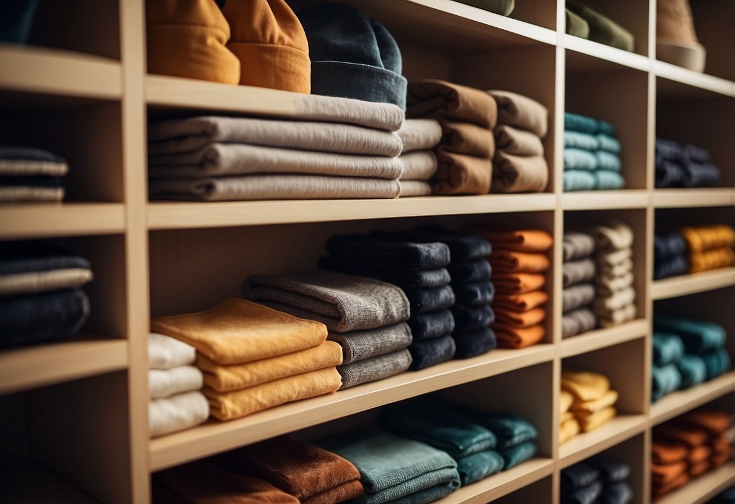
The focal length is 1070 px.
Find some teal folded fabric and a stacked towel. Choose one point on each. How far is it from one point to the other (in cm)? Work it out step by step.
Teal folded fabric: pixel (478, 466), depth ≈ 211.6 cm
Stacked towel: pixel (280, 154), depth ≈ 170.5 cm
Offset in the image plane ≈ 68.1 cm
Depth offset = 211.6 - 170.5 = 41.1 cm
Distance = sqrt(offset in the image plane^2 + depth offset^2) = sqrt(68.1^2 + 41.1^2) = 79.5 cm
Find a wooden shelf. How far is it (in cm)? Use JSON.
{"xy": [333, 209], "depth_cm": 179.1}
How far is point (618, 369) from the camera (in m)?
2.63
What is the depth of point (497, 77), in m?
2.37
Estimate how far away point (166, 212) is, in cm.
157.3
